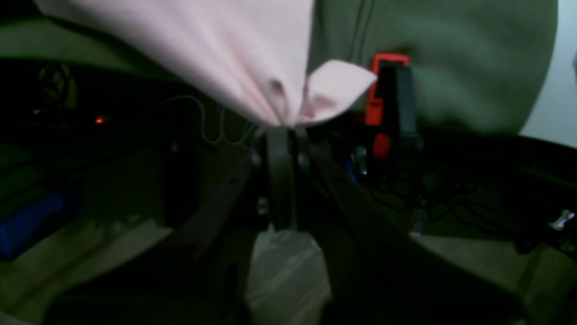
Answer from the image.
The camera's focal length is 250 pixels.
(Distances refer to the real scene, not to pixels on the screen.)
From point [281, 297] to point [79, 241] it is 824 mm.
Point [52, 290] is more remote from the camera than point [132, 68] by 748 mm.
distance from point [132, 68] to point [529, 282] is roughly 1633 mm
